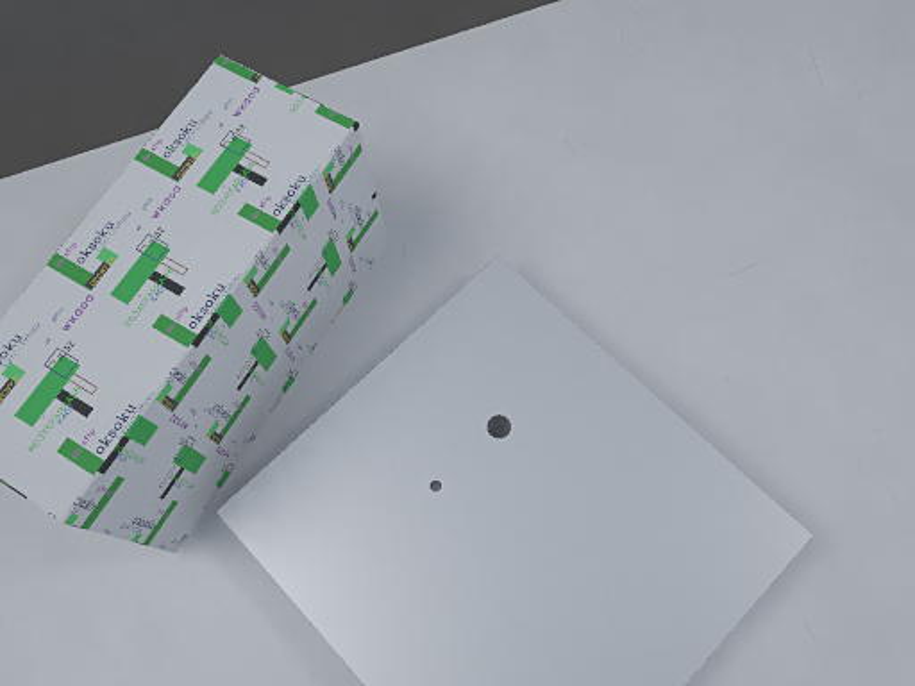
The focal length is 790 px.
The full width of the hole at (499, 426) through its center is 0.4 in.
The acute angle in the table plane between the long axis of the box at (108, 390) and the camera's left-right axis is 60°.
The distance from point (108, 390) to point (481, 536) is 6.0 in.
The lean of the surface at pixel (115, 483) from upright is 0°.
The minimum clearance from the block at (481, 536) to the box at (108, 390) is 0.4 in.
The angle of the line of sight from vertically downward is 20°.
